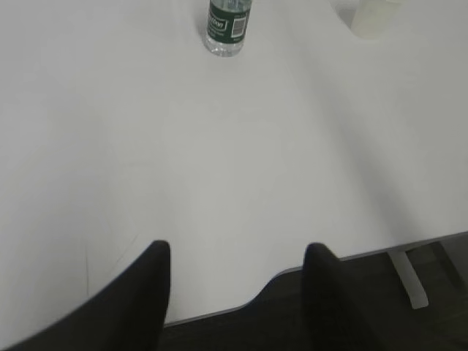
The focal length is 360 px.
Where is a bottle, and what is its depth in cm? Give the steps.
Position in the image: (228, 28)
Opposite edges: (206, 22), (246, 30)
Span in the image = √((246 − 206)² + (30 − 22)²) = 41 px
Actual span ≈ 5.4 cm
Depth = focal length × actual span ÷ span in the image = 360 × 5.4 ÷ 41 = 47.4 cm
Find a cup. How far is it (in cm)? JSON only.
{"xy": [369, 18], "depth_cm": 57.7}
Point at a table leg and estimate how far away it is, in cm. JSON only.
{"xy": [410, 281], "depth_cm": 107.8}
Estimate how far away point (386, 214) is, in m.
0.407
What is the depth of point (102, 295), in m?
0.083
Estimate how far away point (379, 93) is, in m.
0.529
